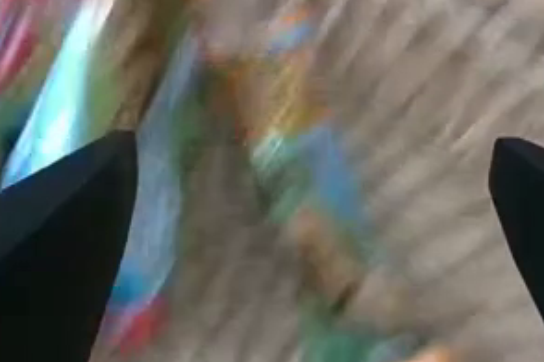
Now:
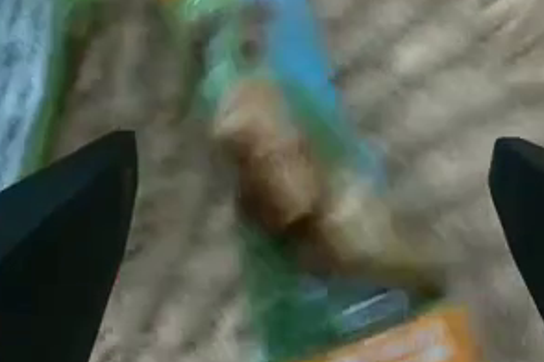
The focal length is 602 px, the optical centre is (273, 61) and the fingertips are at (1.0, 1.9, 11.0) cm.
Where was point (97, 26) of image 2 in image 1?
[197, 156]
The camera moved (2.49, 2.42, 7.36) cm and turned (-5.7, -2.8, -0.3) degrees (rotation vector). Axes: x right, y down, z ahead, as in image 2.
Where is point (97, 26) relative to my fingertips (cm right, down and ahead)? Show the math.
Match in image 1: (197, 156)
Lens distortion: small
With the camera's turn undone = (197, 156) rotated by (5.7, 2.8, 0.3) degrees = (227, 95)
Shift in x = 227 − 97 = 130 px
Pixels from centre = 227 − 273 = -46 px
Depth = (focal length × move right − pixels from centre × move ahead) ÷ shift = (602 × 2.49 − (-46) × 7.36) ÷ 130 = (1498.98 − (-338.56)) ÷ 130 = 1837.54 ÷ 130 = 14.1 cm
Right of the camera = (x − centre x) × depth ÷ focal length = (97 − 273) × 14.1 ÷ 602 = -4.1 cm
Down from the camera = (y − centre y) × depth ÷ focal length = (26 − 61) × 14.1 ÷ 602 = -0.8 cm
From the fingertips = (right, down, depth) − fingertips = (-4.1, -0.8, 14.1) − (1.0, 1.9, 11.0) = (-5.1, -2.7, 3.1) cm
Would closing now pinch that exact spot? no
